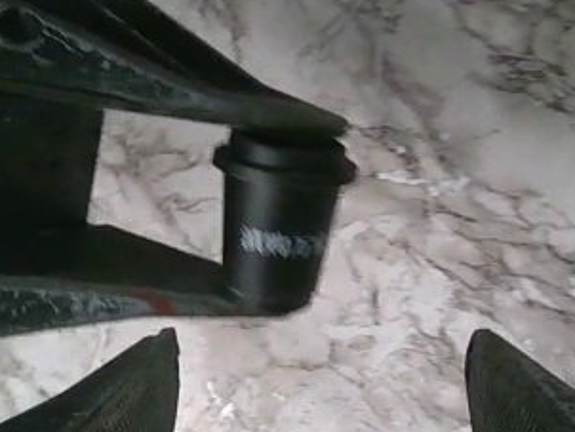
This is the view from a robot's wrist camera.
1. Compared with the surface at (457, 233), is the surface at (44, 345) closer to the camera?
no
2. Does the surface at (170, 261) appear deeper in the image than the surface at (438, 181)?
no
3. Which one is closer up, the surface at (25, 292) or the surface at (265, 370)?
the surface at (25, 292)
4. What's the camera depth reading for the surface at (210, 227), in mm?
approx. 419 mm
